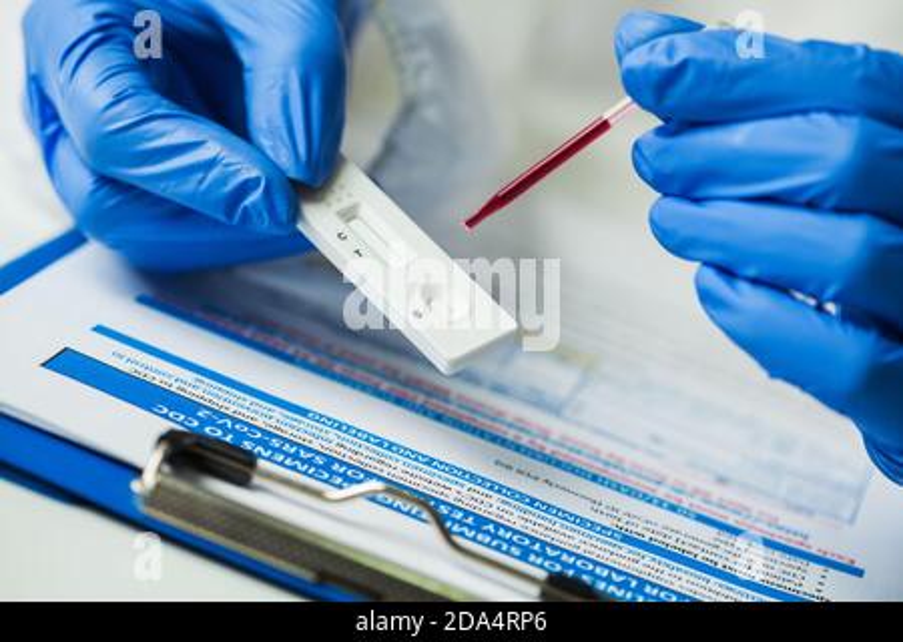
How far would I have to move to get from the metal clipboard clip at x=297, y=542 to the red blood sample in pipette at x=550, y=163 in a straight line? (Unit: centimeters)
10.9 cm
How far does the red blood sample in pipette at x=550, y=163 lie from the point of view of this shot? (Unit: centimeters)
36.2 cm
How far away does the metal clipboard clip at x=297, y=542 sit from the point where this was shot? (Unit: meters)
0.322 m
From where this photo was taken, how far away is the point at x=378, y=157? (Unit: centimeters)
46.9 cm
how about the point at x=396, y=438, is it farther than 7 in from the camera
yes
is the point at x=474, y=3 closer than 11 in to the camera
no
